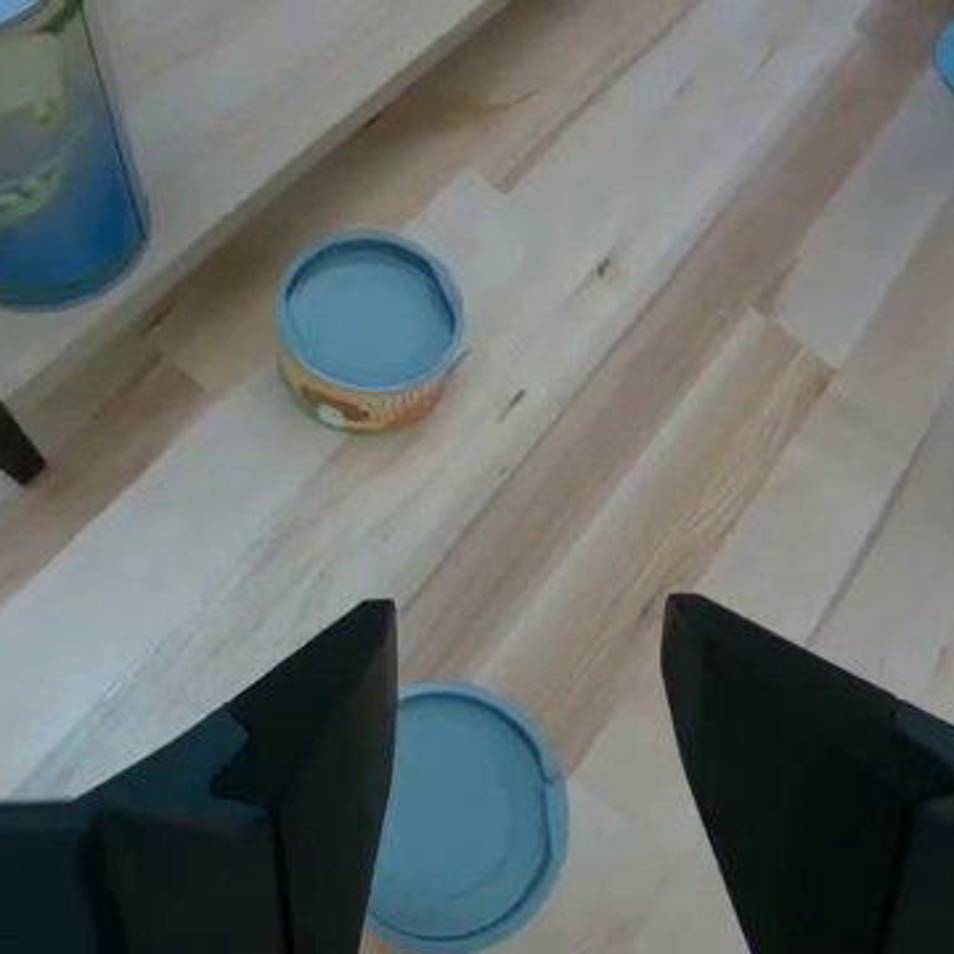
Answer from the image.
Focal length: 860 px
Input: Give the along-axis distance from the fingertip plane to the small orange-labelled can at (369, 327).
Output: approximately 20.3 centimeters
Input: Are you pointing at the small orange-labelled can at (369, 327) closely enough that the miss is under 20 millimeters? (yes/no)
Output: no
